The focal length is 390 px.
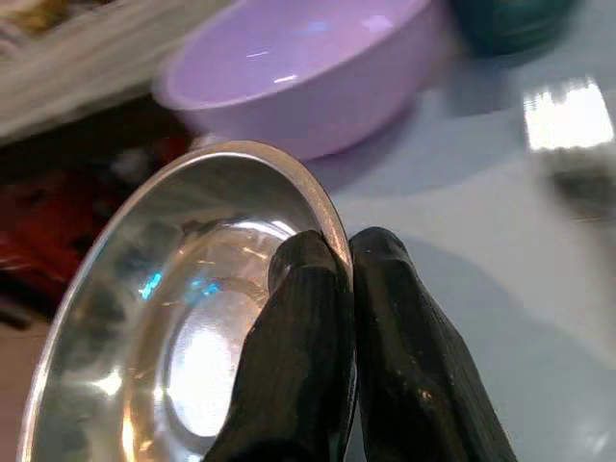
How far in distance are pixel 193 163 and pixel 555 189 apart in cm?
12.9

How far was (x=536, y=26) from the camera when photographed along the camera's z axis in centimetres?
17.2

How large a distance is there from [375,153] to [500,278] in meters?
0.082

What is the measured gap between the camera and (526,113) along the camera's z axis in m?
0.156

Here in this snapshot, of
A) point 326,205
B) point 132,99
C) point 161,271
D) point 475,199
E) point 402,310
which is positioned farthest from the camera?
point 132,99

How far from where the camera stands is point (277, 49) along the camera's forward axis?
22.9 cm

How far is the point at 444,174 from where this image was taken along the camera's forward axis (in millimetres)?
158

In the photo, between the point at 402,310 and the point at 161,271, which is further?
the point at 161,271

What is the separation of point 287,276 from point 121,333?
125 mm

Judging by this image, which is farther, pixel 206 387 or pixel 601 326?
pixel 206 387

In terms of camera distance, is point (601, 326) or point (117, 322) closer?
point (601, 326)

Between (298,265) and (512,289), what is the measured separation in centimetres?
7.8

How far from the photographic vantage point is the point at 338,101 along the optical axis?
144mm

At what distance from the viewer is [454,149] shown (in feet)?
0.534

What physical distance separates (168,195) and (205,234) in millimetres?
22

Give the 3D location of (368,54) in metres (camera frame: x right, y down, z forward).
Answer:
(0.022, -0.060, 0.137)

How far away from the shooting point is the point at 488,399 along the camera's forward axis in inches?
2.42

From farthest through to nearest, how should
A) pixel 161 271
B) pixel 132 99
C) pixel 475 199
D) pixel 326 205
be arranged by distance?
pixel 132 99 → pixel 161 271 → pixel 475 199 → pixel 326 205

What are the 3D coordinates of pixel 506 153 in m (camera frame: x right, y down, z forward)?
(0.078, -0.028, 0.149)

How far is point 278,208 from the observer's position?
0.472ft

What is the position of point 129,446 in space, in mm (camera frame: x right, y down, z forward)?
(-68, 85, 150)

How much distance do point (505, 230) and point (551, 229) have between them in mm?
13

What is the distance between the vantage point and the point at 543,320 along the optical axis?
0.112m
